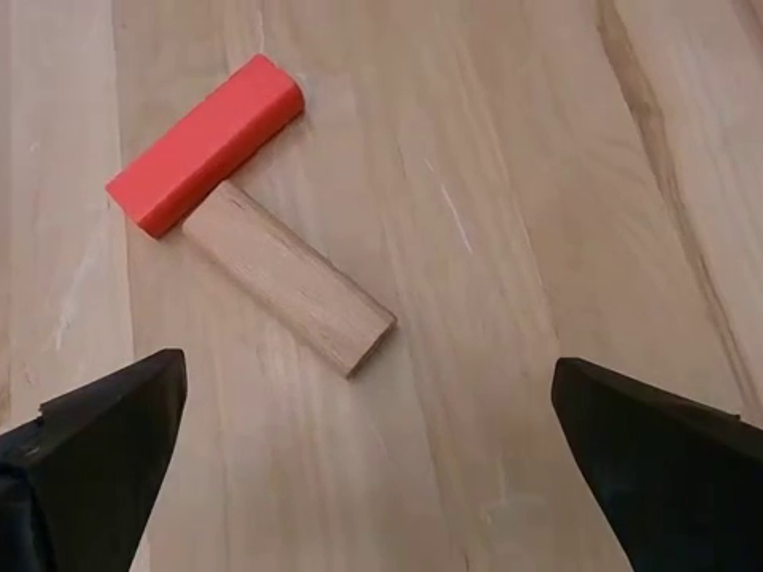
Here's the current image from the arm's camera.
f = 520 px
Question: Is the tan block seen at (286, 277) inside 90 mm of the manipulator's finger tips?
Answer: Yes

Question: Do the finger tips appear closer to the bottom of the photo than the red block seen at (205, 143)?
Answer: Yes

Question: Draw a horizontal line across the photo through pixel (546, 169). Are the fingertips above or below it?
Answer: Below

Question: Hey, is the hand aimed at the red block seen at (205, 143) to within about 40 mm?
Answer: No

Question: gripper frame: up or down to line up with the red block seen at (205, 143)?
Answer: Up

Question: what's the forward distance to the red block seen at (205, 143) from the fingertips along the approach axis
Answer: 97 mm

